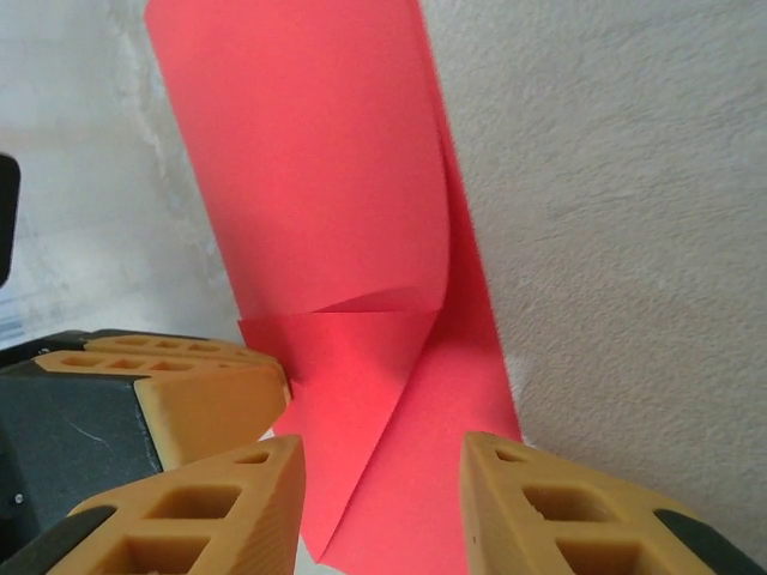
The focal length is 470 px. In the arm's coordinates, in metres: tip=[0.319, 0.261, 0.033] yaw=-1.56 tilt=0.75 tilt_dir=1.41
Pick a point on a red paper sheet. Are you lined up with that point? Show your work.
Red paper sheet: pixel (307, 102)
Spot straight below the gripper: (449, 407)
Gap right in the image ≈ -0.043 m
Gap up in the image ≈ 0.066 m
Image right, in the arm's axes = (cos(yaw), sin(yaw)) = (cos(-1.56), sin(-1.56)) = (0.011, -1.000)
Image up, in the arm's axes = (-sin(yaw), cos(yaw)) = (1.000, 0.011)
Move = gap right × image right + gap up × image up = -0.043 × (0.011, -1.000) + 0.066 × (1.000, 0.011) = (0.066, 0.044) m
New position = tip + move = (0.319, 0.261) + (0.066, 0.044) = (0.385, 0.305) m
Distance to move = √(0.066² + 0.044²) = 0.079 m
Lined up (within 0.02 m)? 0.079 ≥ 0.02, so no
